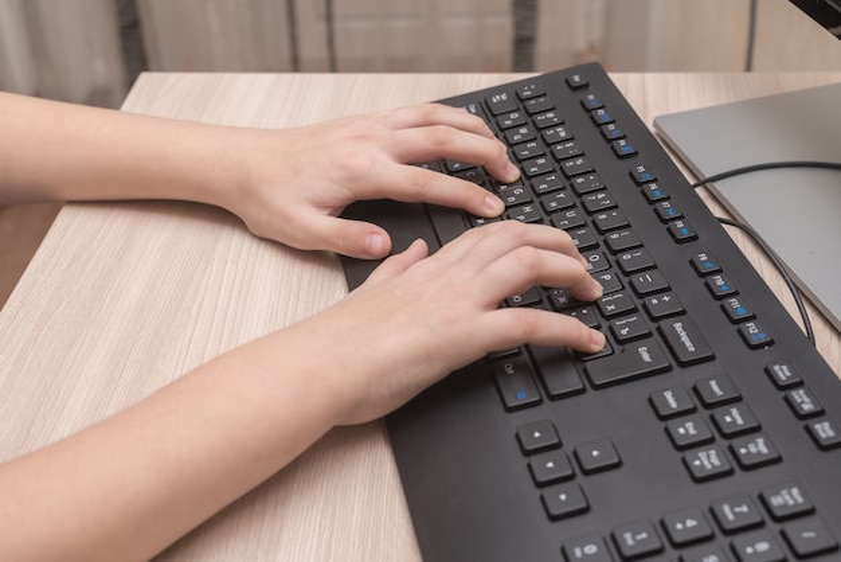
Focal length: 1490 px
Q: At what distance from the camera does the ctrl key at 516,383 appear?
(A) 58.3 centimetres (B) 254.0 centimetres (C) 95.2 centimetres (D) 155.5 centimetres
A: A
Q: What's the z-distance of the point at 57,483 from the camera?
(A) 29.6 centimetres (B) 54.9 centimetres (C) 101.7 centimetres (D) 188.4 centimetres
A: B
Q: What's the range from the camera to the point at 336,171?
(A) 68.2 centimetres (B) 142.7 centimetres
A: A
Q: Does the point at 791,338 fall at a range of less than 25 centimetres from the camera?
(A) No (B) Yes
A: A
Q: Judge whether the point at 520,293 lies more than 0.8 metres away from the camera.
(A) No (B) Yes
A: A
